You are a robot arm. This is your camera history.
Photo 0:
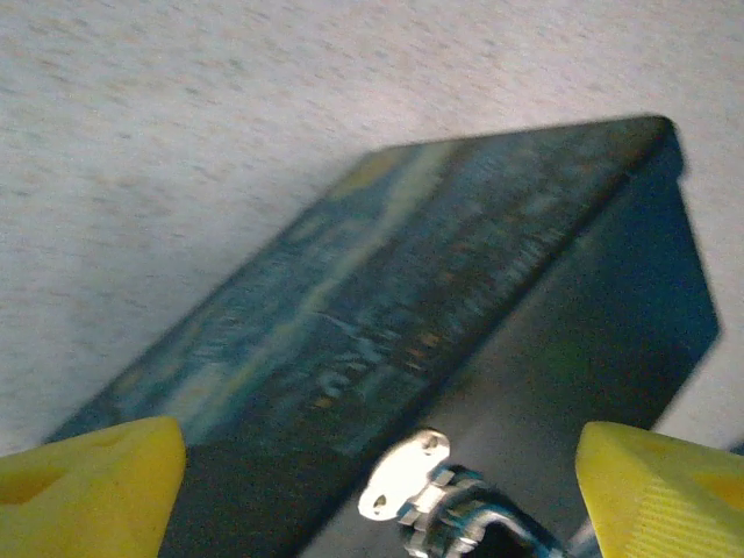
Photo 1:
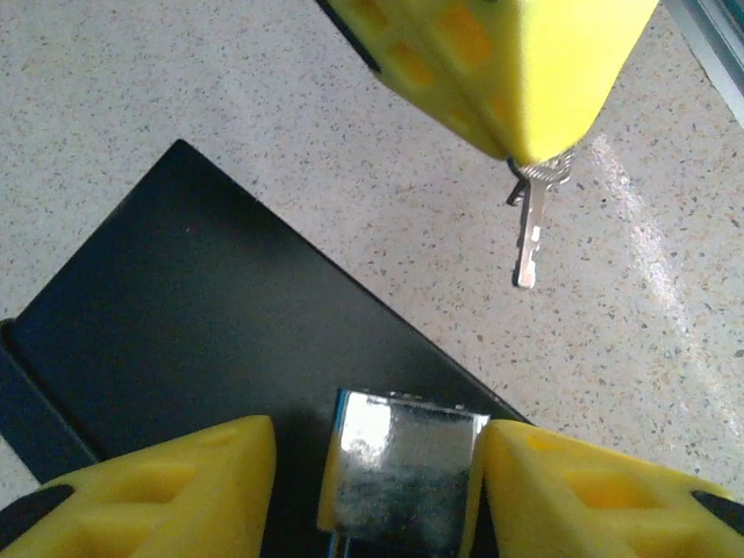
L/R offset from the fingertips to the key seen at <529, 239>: 0.029 metres right
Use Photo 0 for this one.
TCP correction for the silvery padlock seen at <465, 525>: 0.021 metres right, 0.030 metres down
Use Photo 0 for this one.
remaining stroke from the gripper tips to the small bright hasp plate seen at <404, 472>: 0.009 metres
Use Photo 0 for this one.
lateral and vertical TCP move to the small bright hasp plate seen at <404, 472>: 0.006 metres right, 0.019 metres down
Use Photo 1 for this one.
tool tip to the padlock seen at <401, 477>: 0.011 metres
